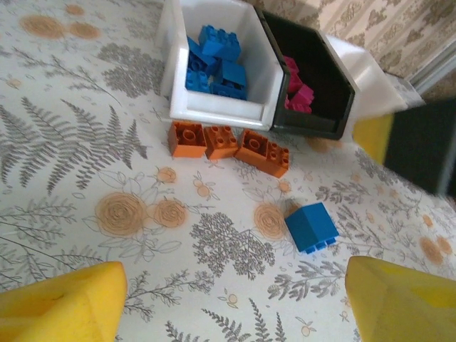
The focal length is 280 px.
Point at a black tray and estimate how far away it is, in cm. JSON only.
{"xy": [310, 128], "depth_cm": 36.0}
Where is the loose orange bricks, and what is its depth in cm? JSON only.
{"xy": [222, 141], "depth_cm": 29.2}
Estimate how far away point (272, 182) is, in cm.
32.4
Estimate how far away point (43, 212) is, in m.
0.205
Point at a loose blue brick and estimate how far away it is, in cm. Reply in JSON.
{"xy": [311, 226], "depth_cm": 27.2}
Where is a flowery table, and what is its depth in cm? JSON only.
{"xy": [85, 164], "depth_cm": 23.9}
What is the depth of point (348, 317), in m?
0.268
